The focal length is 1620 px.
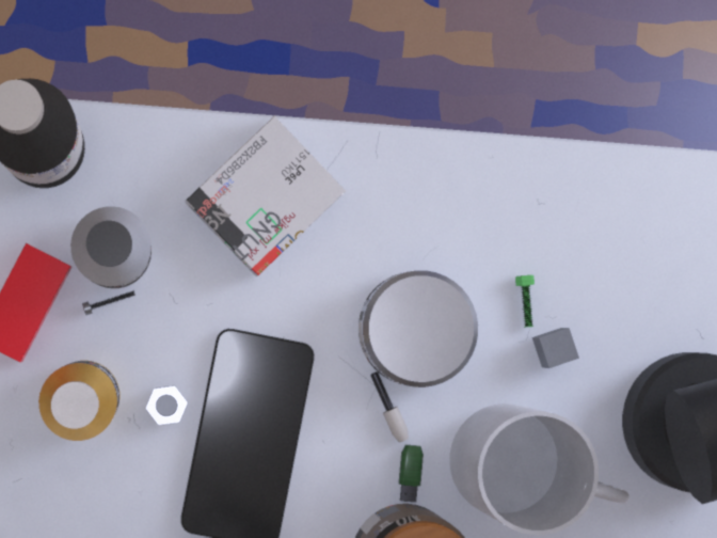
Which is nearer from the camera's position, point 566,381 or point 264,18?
point 566,381

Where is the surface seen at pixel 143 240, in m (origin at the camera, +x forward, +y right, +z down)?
(1.086, -0.145, -0.019)

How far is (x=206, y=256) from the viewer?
118.8 cm

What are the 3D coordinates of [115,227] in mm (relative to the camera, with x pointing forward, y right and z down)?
(1053, -159, -27)

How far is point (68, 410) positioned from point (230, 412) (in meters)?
0.169

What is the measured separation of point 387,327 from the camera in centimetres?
116.7

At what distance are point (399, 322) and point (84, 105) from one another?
0.280 meters

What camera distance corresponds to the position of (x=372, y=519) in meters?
1.174

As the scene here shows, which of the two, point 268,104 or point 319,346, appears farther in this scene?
point 268,104

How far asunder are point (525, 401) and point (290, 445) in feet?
0.590

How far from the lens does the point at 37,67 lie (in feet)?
5.912

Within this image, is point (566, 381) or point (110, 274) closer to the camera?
point (110, 274)

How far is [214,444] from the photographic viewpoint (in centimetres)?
117.6

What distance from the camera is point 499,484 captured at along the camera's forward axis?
1205 mm

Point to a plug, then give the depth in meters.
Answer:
[410, 472], 1.191 meters

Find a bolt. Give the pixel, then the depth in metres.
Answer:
(90,306), 1.169 metres

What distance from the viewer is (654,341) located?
4.027 feet

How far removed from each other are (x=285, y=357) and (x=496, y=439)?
170 millimetres

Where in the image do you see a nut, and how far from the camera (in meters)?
[169,417], 1.167 meters

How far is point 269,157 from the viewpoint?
3.838 feet
